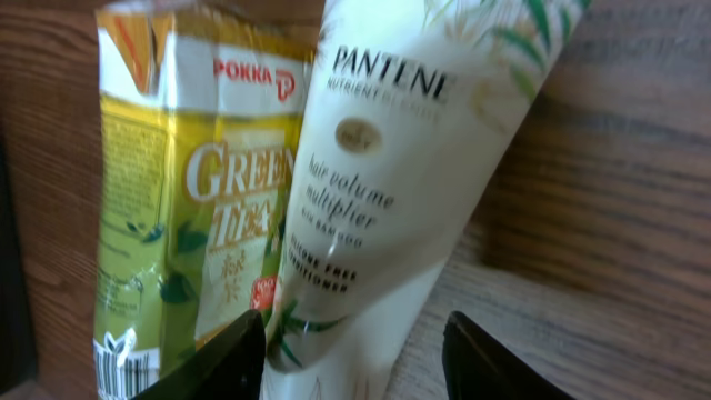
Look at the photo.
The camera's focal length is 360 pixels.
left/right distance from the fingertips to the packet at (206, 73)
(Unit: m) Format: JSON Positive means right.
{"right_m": -0.036}
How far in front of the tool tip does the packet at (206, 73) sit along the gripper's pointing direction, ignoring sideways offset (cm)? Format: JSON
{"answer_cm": 2.2}
